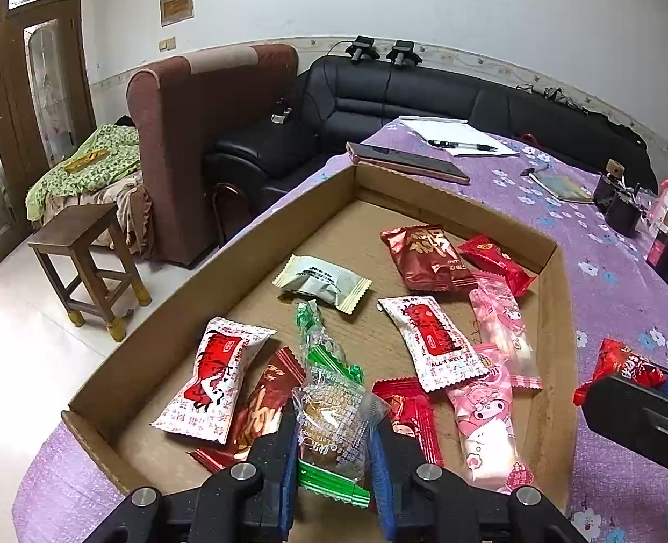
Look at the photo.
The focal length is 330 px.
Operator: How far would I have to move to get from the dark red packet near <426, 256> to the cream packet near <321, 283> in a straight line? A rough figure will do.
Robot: 8cm.
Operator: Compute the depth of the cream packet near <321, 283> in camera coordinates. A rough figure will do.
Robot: 20cm.
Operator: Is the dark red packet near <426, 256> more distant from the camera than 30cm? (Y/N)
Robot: N.
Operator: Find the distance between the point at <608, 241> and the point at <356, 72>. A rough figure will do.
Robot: 140cm.
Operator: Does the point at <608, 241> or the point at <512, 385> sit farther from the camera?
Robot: The point at <608, 241>.
